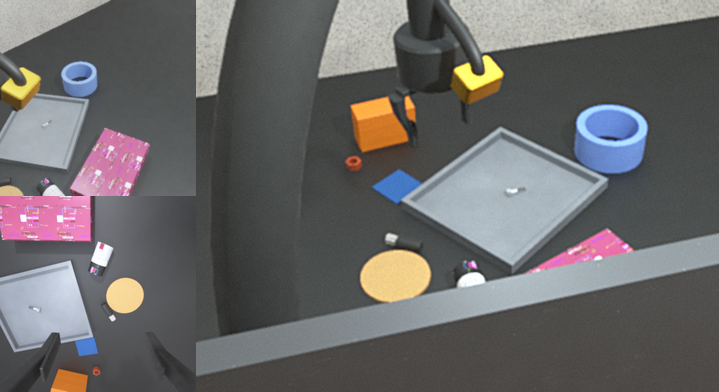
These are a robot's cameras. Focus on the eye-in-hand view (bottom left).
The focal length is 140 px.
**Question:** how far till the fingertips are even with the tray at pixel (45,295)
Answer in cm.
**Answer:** about 22 cm

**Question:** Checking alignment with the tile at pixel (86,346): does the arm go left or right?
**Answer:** left

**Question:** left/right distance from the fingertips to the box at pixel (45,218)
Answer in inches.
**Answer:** 4 in left

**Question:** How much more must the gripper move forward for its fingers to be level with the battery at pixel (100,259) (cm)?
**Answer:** about 19 cm

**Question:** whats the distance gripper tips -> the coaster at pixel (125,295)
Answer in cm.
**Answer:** about 23 cm

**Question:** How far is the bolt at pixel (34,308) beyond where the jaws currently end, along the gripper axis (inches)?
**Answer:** about 8 in

